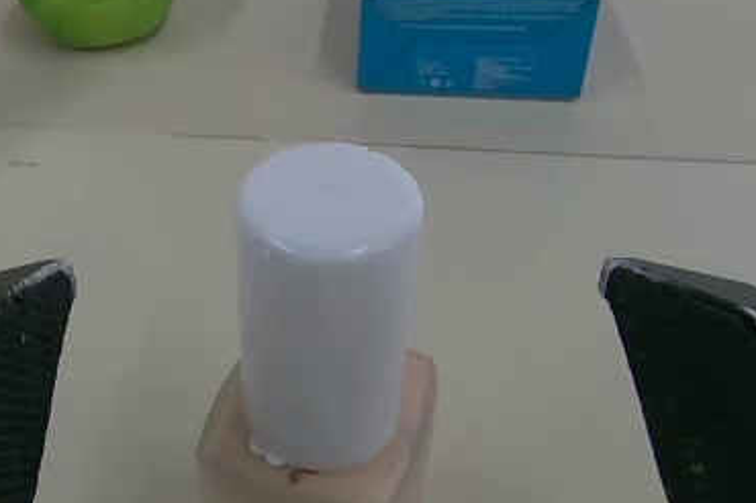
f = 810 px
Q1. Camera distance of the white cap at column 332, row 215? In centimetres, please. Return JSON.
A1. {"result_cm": 10.0}

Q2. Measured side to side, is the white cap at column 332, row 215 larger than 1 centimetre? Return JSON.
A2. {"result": true}

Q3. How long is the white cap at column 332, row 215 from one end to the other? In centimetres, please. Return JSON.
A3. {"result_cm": 4.8}

